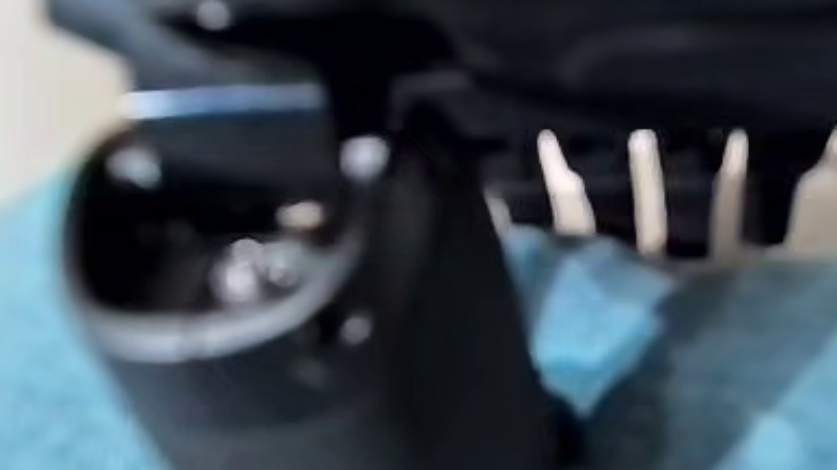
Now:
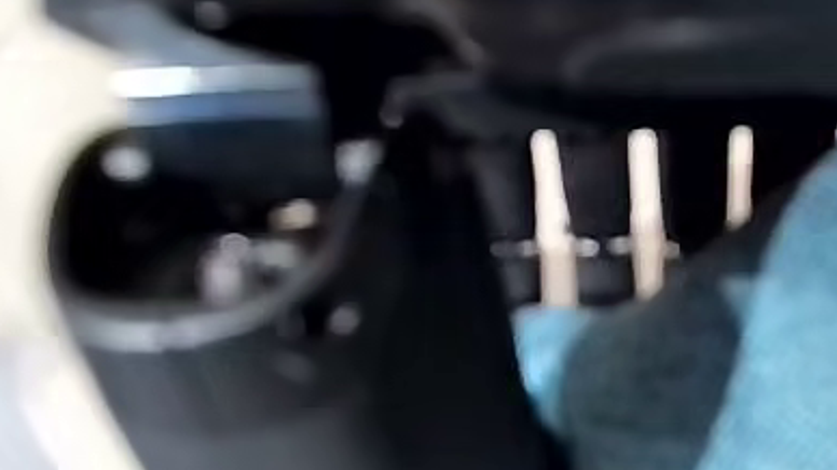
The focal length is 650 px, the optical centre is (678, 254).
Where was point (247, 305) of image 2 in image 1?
moved
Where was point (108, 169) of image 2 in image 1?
on the gripper
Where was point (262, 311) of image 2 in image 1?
moved
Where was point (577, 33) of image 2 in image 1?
on the gripper
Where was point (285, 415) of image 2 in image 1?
on the gripper
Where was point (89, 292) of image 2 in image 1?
on the gripper
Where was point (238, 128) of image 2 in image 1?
on the gripper
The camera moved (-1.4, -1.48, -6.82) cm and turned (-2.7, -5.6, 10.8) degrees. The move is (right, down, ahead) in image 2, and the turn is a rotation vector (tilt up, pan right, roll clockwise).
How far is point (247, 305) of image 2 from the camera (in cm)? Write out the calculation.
Match in image 1: it moved, so can't triangulate
Estimated depth: about 6.0 cm
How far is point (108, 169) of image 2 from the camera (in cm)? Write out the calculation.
Match in image 1: it moves with the camera, so can't triangulate
Estimated depth: about 6.7 cm
